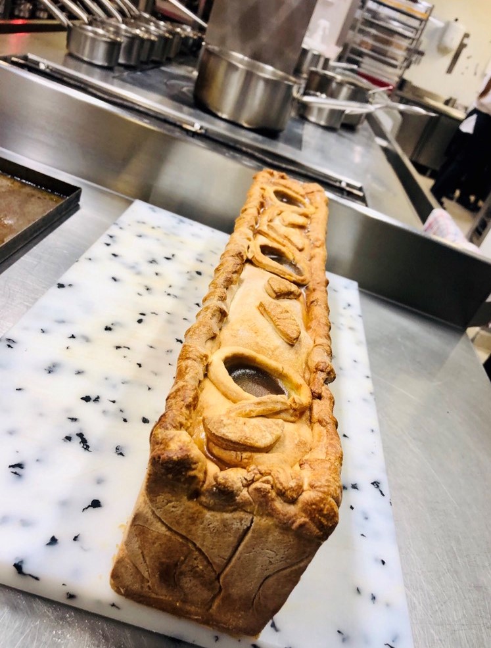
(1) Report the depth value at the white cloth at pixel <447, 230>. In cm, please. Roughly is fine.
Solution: 173
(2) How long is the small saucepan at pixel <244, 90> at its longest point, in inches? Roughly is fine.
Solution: 9
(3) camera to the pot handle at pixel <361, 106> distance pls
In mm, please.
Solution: 1805
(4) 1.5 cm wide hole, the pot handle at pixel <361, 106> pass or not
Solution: no
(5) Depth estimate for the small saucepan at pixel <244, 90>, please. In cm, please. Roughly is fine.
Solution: 170
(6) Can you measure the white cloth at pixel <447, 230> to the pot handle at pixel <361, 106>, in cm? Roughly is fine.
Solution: 37
